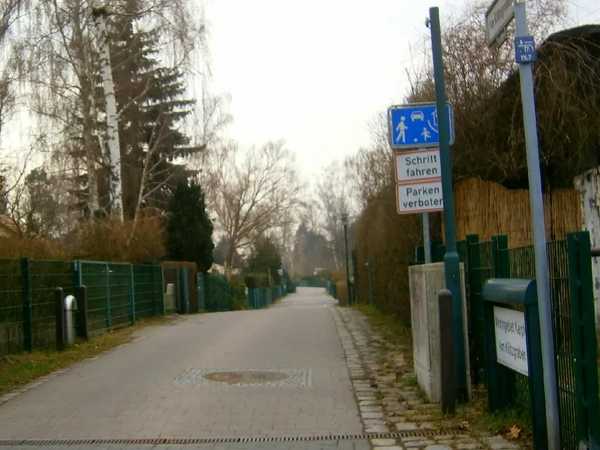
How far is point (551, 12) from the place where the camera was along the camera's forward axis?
13.6m

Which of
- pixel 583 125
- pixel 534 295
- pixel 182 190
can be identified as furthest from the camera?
pixel 182 190

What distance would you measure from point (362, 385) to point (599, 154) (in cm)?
436

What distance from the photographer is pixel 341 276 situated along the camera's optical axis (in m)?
67.5

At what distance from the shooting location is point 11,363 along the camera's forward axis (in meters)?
13.0

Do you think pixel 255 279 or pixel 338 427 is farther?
pixel 255 279

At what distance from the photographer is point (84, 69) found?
90.8 ft

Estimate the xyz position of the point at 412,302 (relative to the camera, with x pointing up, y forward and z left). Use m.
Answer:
(-0.91, 10.35, -1.31)

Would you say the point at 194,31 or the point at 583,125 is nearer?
the point at 583,125

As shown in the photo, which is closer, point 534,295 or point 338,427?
point 534,295

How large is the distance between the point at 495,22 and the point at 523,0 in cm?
66

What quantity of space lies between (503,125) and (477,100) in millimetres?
744

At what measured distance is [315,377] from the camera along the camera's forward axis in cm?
1175

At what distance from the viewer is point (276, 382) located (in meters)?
11.3

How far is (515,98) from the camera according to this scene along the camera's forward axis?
1260 centimetres

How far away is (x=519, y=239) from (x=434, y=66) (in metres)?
4.49

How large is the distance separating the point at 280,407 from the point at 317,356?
466 centimetres

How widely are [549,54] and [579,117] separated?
1001 millimetres

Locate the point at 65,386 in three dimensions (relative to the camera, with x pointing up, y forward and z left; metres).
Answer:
(-2.13, 11.41, 3.10)

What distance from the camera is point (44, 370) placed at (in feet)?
41.9

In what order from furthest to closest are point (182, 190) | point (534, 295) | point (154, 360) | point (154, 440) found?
1. point (182, 190)
2. point (154, 360)
3. point (154, 440)
4. point (534, 295)

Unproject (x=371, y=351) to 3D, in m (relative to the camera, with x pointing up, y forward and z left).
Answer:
(-2.10, 14.72, -1.19)

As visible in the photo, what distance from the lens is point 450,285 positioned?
8888 millimetres
